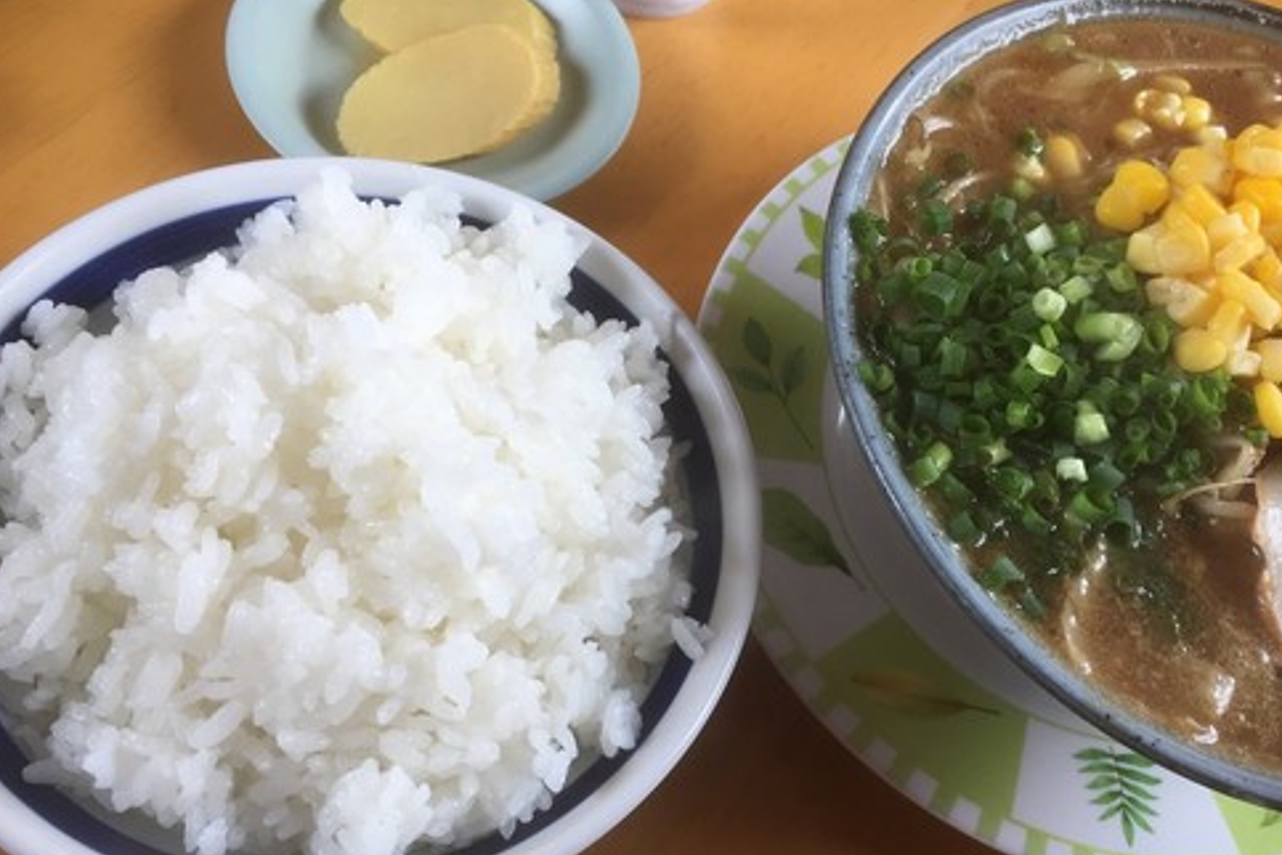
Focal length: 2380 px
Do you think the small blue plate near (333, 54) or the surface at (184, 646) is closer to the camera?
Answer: the surface at (184, 646)
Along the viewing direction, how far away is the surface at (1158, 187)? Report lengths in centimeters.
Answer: about 53.9 cm
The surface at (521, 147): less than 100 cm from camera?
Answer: yes
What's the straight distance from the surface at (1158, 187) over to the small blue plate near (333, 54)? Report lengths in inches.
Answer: about 7.8 in
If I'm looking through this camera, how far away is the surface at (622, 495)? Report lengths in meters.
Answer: about 0.483 m
